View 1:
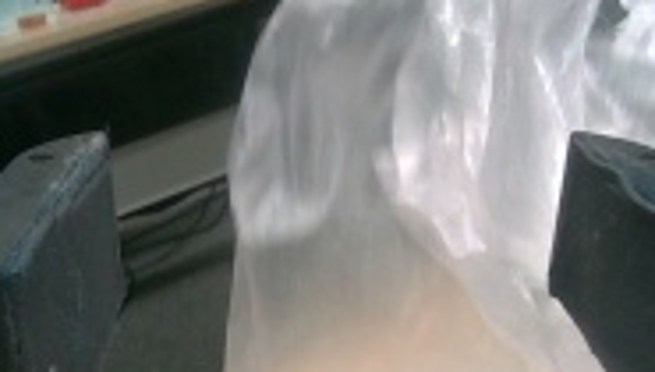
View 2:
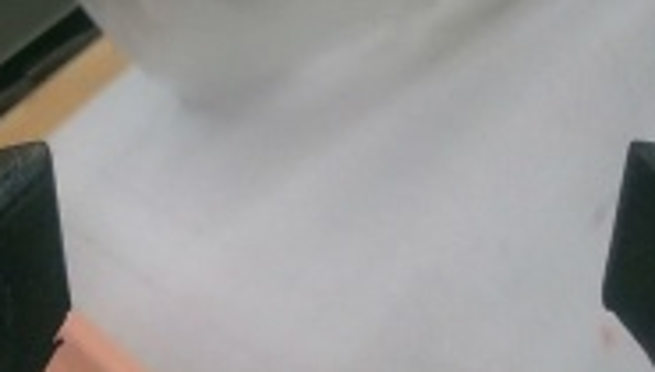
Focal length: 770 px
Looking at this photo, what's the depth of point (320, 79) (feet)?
1.2

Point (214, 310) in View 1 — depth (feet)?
5.6

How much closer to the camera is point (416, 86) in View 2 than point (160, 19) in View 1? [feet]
2.4

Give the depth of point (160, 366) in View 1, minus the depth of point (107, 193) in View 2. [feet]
4.0

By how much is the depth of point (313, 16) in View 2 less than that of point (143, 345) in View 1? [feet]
4.1

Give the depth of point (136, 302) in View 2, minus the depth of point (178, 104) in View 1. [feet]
-4.6

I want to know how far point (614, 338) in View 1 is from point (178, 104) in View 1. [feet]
5.5

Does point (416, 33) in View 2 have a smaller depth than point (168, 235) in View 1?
yes

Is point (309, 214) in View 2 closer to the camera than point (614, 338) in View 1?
no

